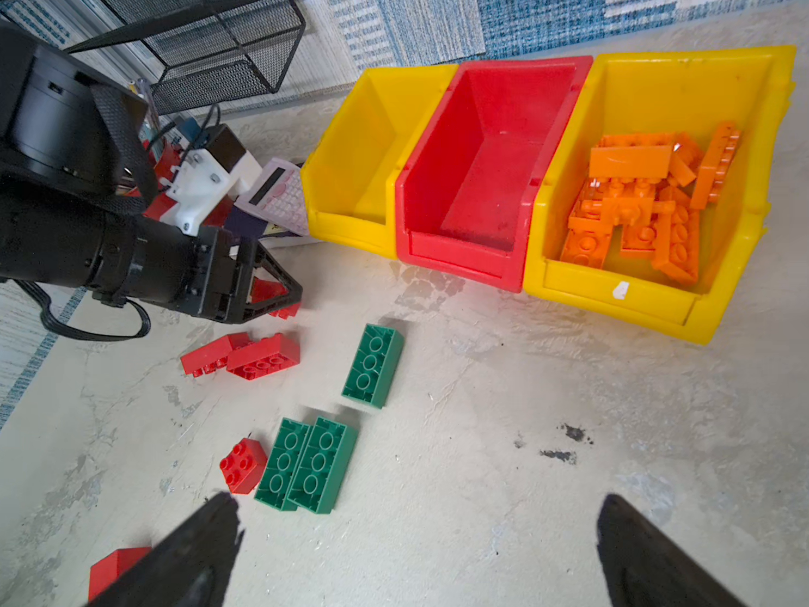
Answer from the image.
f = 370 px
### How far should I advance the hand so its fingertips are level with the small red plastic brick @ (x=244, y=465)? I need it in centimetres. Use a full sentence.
The forward distance from the fingertips along the gripper's pointing direction to the small red plastic brick @ (x=244, y=465) is 17.2 centimetres.

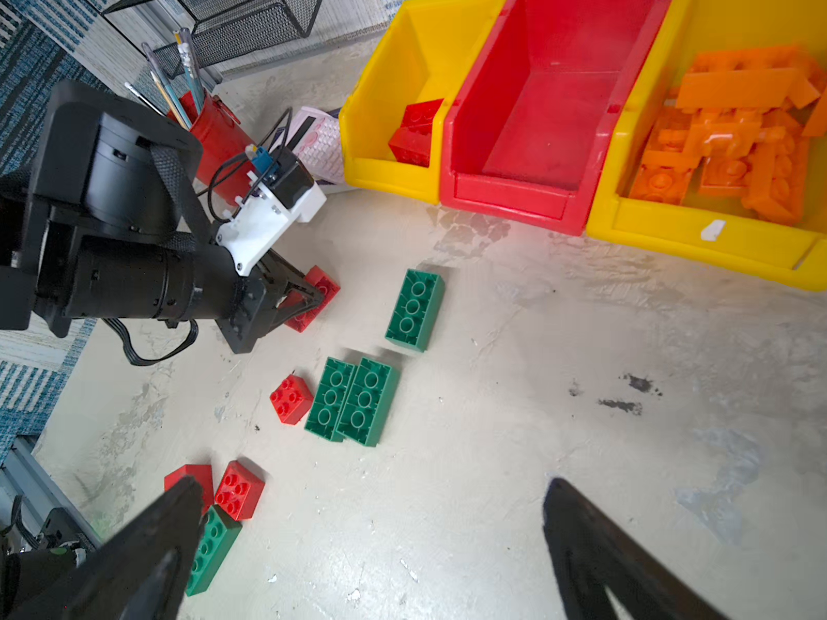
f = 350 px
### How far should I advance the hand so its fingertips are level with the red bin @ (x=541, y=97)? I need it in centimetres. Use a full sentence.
The forward distance from the fingertips along the gripper's pointing direction to the red bin @ (x=541, y=97) is 32.3 centimetres.

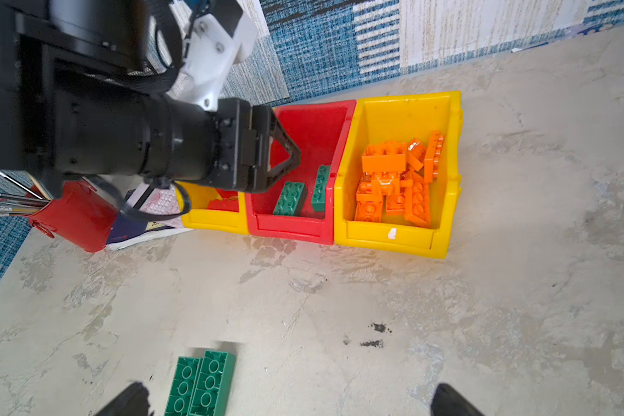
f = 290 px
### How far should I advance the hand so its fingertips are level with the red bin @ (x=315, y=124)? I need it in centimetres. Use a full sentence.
The forward distance from the fingertips along the gripper's pointing direction to the red bin @ (x=315, y=124) is 39.0 centimetres.

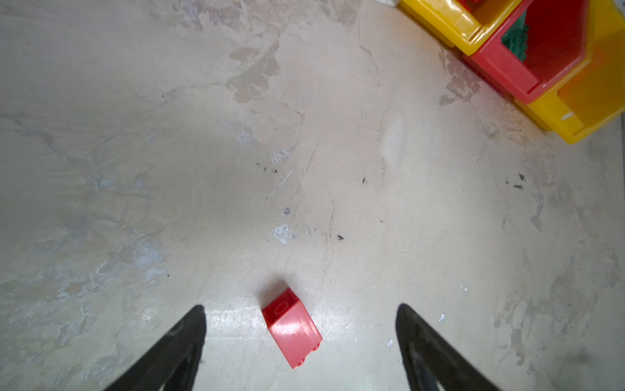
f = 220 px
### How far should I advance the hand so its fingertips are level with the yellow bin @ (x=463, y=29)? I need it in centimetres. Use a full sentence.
The forward distance from the fingertips along the gripper's pointing direction to the yellow bin @ (x=463, y=29) is 25.3 centimetres.

